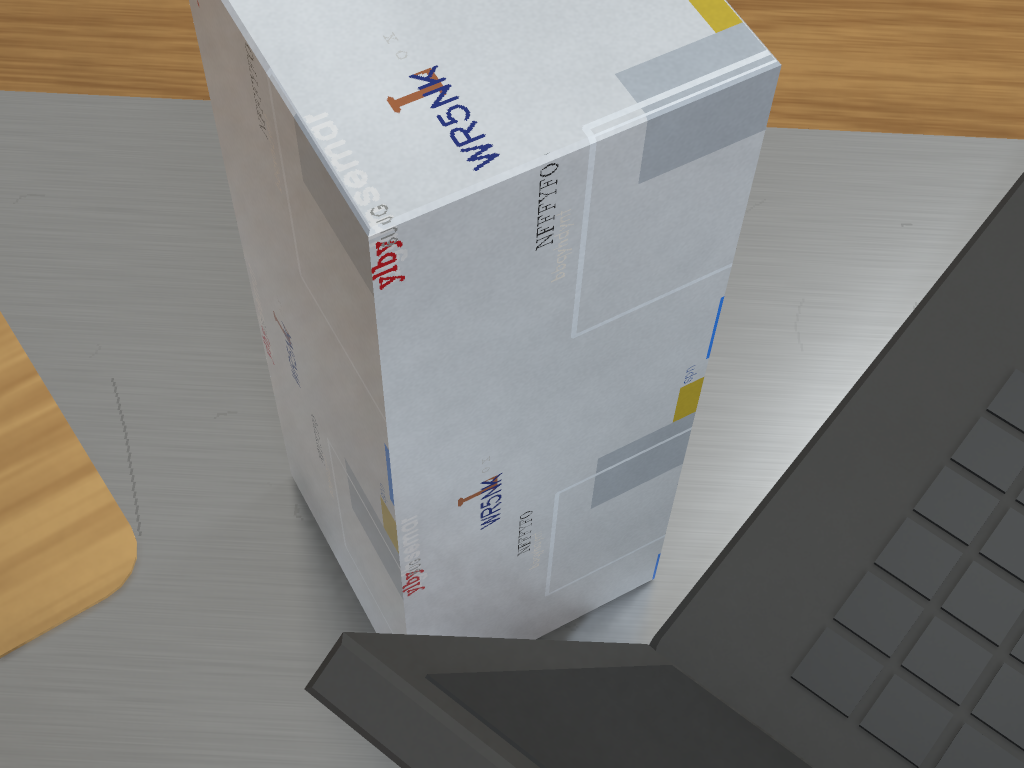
Of the point at (927, 547) and the box near (487, 278), which one is farther from the camera?

point at (927, 547)

How far apart, point to point, are the point at (647, 144) and the box near (487, 278)? (in centimeters) Digits only.

3.2

Compute the depth of the point at (564, 466) in camera coordinates. (in centimeters) Digits only.

30.2

Estimate how far from the lens the point at (647, 144) is. (in centimeters) Digits only.

22.5

Tell me: the point at (995, 309) or the point at (406, 453), which is nearer the camera?

point at (406, 453)

What's the distance to the point at (636, 2) from the camera position? (in centimeters) Digits only.

23.1

So is the point at (119, 352) further from the camera than 23 centimeters, would you say?

Yes.

Length of the straight line joining the point at (995, 309) and the point at (406, 453)? (in centimeters) Digits only.

21.8

